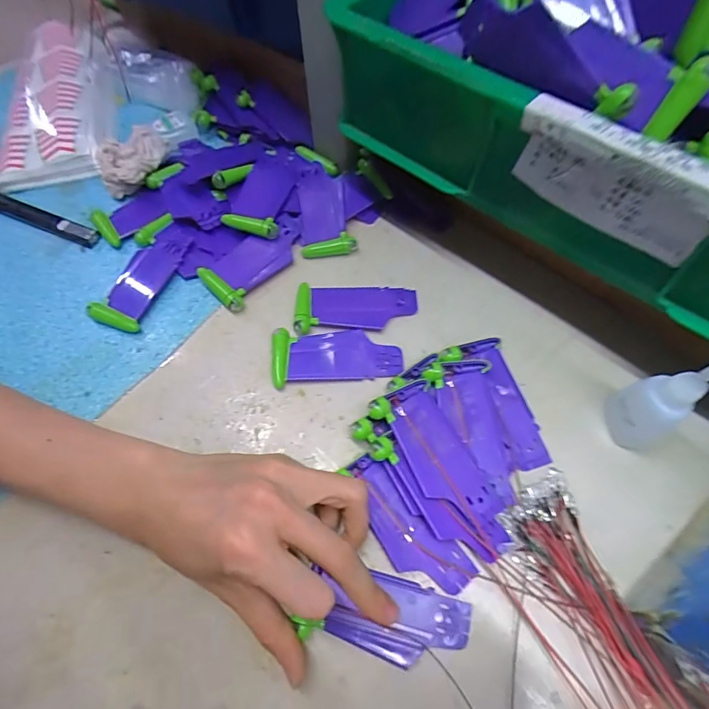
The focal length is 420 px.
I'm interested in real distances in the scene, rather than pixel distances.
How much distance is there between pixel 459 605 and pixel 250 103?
0.423m

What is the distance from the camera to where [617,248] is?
0.239 metres

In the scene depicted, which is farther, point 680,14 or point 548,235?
point 548,235

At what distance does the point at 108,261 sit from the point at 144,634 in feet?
0.868

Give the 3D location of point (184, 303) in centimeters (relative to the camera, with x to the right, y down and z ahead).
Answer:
(-12.9, -3.9, 31.7)

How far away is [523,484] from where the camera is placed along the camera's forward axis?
0.825ft

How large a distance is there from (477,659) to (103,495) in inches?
8.35

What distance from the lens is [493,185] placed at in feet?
0.853

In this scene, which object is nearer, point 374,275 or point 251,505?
point 251,505

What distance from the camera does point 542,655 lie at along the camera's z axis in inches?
8.39

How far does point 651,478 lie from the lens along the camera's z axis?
0.256 m

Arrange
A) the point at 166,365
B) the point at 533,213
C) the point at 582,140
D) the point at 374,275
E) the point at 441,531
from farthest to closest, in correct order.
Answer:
the point at 374,275, the point at 166,365, the point at 533,213, the point at 441,531, the point at 582,140

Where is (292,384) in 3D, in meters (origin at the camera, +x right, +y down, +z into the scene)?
(-0.043, 0.020, 0.286)

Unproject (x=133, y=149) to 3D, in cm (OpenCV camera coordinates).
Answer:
(-18.5, -17.1, 34.7)

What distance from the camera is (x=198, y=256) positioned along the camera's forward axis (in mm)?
327

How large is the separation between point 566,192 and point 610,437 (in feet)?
0.506

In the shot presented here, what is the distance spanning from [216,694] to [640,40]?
392mm

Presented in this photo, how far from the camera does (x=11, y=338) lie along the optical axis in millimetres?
304

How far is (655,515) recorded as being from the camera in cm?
24.6

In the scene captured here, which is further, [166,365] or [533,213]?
[166,365]

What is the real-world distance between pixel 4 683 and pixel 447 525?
24.3cm

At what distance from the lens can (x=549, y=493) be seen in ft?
0.809

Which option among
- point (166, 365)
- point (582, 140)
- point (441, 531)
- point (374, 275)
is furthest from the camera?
point (374, 275)
